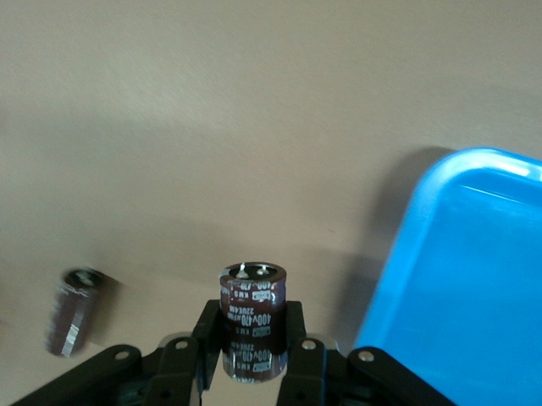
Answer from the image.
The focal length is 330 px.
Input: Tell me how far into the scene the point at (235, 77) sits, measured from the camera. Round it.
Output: approximately 0.23 m
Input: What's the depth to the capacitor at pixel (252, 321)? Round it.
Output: approximately 0.13 m
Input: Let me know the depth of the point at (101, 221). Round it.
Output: approximately 0.26 m
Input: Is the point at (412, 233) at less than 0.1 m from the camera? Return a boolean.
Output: false
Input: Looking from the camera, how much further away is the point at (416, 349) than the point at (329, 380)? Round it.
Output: approximately 0.13 m
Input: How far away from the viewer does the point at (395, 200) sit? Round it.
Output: approximately 0.23 m
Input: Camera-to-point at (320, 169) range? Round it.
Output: approximately 0.23 m
